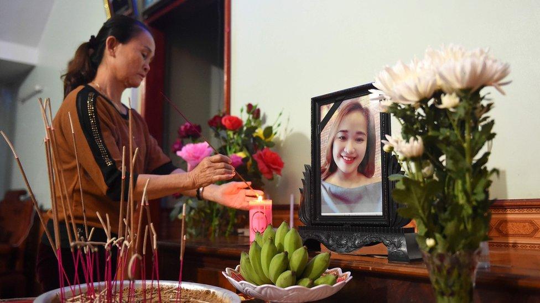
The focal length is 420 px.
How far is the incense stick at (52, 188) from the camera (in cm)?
64.7
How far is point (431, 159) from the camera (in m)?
0.543
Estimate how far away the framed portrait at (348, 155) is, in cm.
97.5
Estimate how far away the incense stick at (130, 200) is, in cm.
66.7
